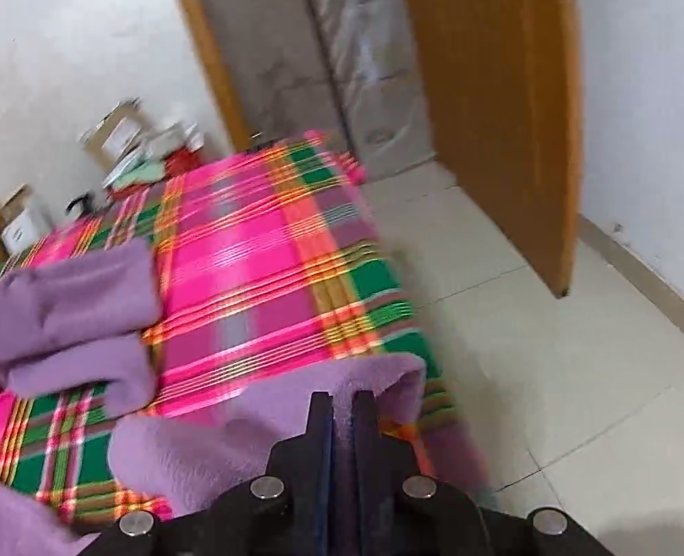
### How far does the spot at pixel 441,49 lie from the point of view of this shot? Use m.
Maybe 1.357 m.

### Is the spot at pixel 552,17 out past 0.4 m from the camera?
Yes.

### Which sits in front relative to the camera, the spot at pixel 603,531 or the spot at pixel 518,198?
the spot at pixel 603,531

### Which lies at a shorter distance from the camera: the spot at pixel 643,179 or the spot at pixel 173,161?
Should be the spot at pixel 643,179.

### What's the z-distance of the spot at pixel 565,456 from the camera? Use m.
0.779 m from the camera.

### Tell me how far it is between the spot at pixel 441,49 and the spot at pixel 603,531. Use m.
About 1.549 m, straight-line.

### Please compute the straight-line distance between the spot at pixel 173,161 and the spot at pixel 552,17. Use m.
About 1.076 m apart.

